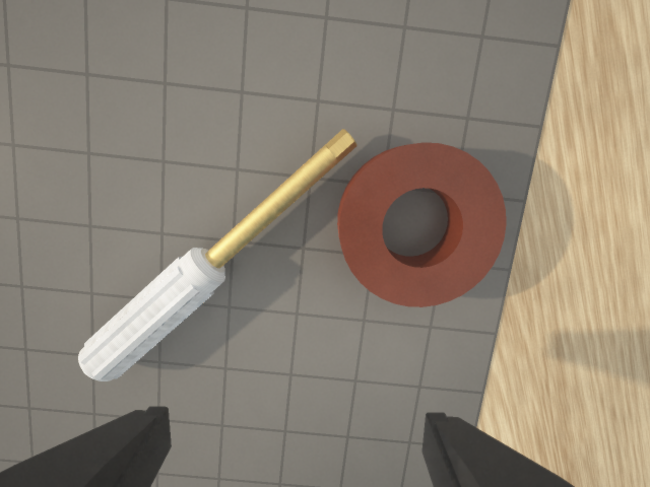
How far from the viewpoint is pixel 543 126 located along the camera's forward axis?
0.162 meters

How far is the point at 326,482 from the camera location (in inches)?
7.79

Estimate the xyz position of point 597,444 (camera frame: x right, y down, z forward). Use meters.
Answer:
(0.139, 0.103, 0.195)

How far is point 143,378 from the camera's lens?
0.606 ft

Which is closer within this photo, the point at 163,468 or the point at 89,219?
the point at 89,219

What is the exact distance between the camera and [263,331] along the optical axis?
180 mm

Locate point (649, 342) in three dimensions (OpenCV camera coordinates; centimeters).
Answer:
(15.6, 4.8, 18.3)

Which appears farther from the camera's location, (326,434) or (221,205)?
(326,434)

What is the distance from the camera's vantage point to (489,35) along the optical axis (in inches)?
6.04

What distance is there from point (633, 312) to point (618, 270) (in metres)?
0.023

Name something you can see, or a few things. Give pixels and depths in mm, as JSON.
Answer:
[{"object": "screwdriver", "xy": [195, 276], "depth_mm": 153}]

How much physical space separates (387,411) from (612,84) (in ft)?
0.579

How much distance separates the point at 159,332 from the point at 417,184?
12.3 centimetres

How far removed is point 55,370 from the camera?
0.602 ft

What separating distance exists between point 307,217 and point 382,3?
9.1 centimetres

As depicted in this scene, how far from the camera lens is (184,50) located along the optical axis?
15.4cm

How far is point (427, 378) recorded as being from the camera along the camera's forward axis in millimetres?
186

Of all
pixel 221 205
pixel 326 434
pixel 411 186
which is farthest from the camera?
pixel 326 434
